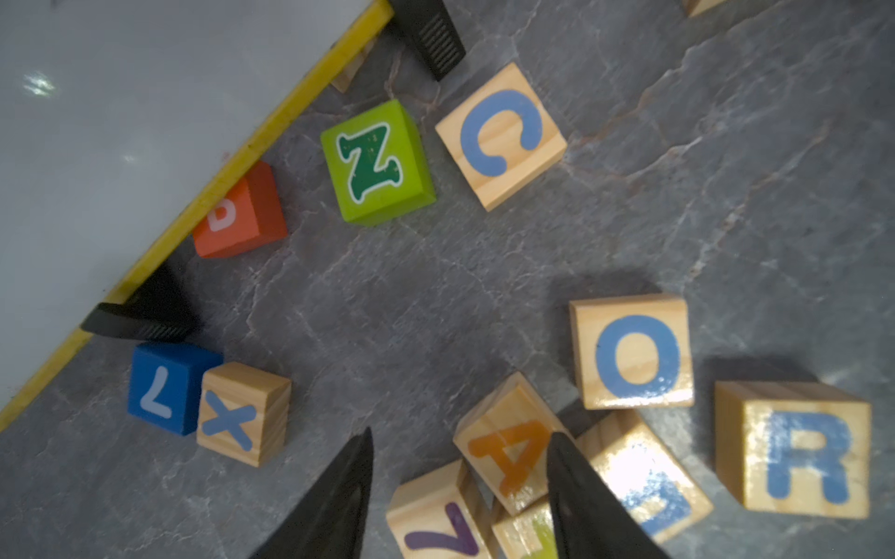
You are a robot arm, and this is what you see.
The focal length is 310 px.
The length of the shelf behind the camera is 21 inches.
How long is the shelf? The shelf is 21 inches long.
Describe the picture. Wooden and painted letter blocks are scattered on a grey marbled surface, with a yellow-edged white panel at the upper left and two dark gripper fingers at the bottom.
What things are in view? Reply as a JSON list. ["plain wooden letter blocks", "green letter block", "red letter block", "blue letter block", "white panel with yellow edge", "black supports", "dark gripper fingers", "grey marbled surface"]
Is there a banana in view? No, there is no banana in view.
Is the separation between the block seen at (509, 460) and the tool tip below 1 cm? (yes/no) No
